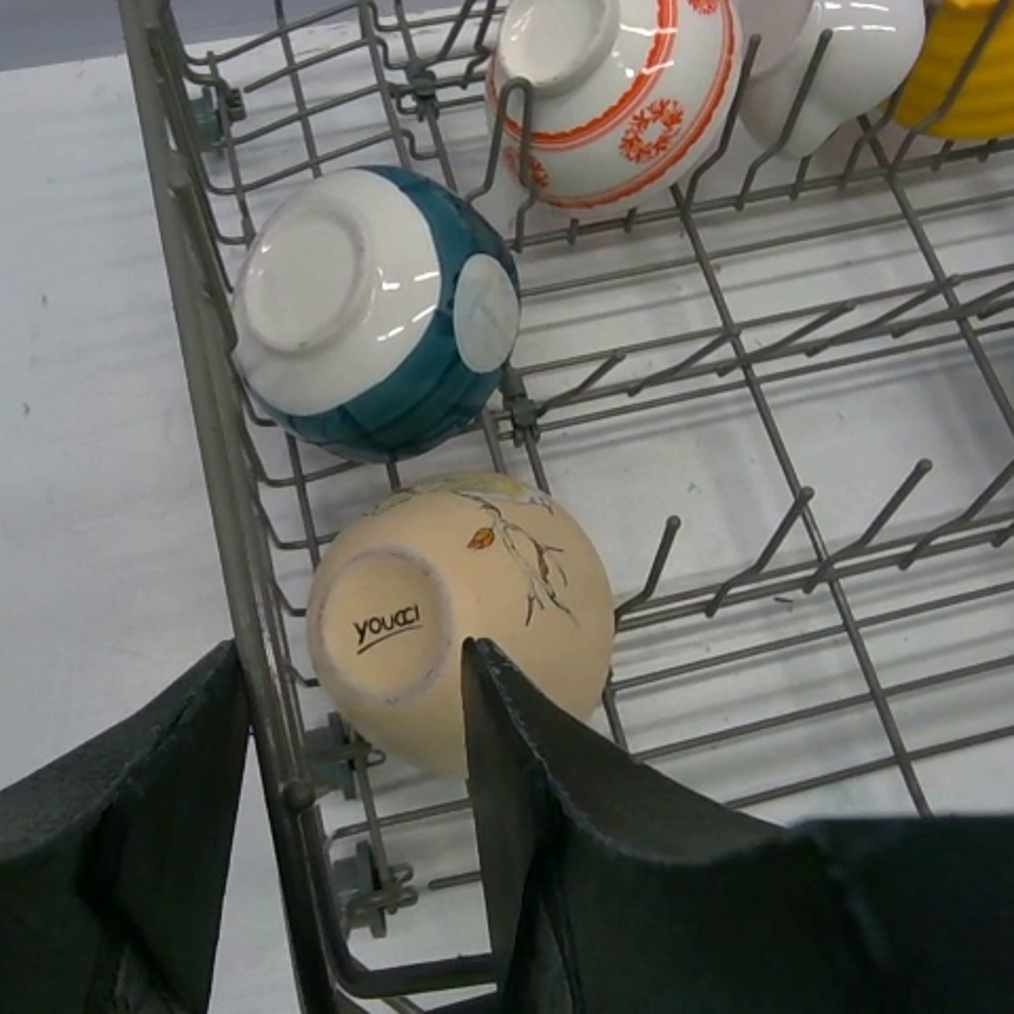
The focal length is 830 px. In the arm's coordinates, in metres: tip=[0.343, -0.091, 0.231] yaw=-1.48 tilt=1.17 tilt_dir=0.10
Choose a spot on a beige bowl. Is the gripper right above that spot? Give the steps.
Beige bowl: at (459, 558)
Going straight down, the gripper lands at: (382, 716)
Error right in the picture ≈ 0.024 m
Error up in the picture ≈ 0.046 m
Picture right, in the arm's axes = (cos(yaw), sin(yaw)) = (cos(-1.48), sin(-1.48)) = (0.091, -0.996)
Picture up, in the arm's axes = (-sin(yaw), cos(yaw)) = (0.996, 0.091)
Move = error right · picture right + error up · picture up = 0.024 · (0.091, -0.996) + 0.046 · (0.996, 0.091) = (0.048, -0.020) m
Goal = tip + move = (0.343, -0.091) + (0.048, -0.020) = (0.391, -0.111) m
Length of the move = √(0.048² + (-0.020)²) = 0.052 m
Lined up (within 0.02 m)? 0.052 ≥ 0.02, so no
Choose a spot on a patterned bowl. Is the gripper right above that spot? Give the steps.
Patterned bowl: at (374, 307)
Going straight down, the gripper lands at: (382, 716)
Error right in the picture ≈ -0.004 m
Error up in the picture ≈ 0.148 m
Picture right, in the arm's axes = (cos(yaw), sin(yaw)) = (cos(-1.48), sin(-1.48)) = (0.091, -0.996)
Picture up, in the arm's axes = (-sin(yaw), cos(yaw)) = (0.996, 0.091)
Move = error right · picture right + error up · picture up = -0.004 · (0.091, -0.996) + 0.148 · (0.996, 0.091) = (0.147, 0.017) m
Goal = tip + move = (0.343, -0.091) + (0.147, 0.017) = (0.490, -0.074) m
Length of the move = √(0.147² + 0.017²) = 0.148 m
Lined up (within 0.02 m)? 0.148 ≥ 0.02, so no
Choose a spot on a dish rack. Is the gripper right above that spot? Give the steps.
Dish rack: at (782, 358)
Going straight down, the gripper lands at: (382, 716)
Error right in the picture ≈ 0.193 m
Error up in the picture ≈ 0.179 m
Picture right, in the arm's axes = (cos(yaw), sin(yaw)) = (cos(-1.48), sin(-1.48)) = (0.091, -0.996)
Picture up, in the arm's axes = (-sin(yaw), cos(yaw)) = (0.996, 0.091)
Move = error right · picture right + error up · picture up = 0.193 · (0.091, -0.996) + 0.179 · (0.996, 0.091) = (0.196, -0.176) m
Goal = tip + move = (0.343, -0.091) + (0.196, -0.176) = (0.539, -0.267) m
Length of the move = √(0.196² + (-0.176)²) = 0.263 m
Lined up (within 0.02 m)? 0.263 ≥ 0.02, so no
